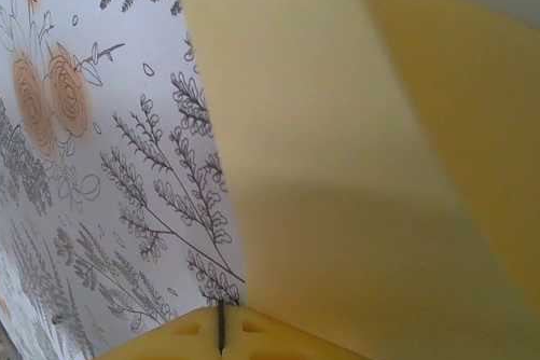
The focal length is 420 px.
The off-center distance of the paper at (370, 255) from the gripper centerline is 2.1 centimetres right.
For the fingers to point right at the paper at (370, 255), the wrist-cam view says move up.
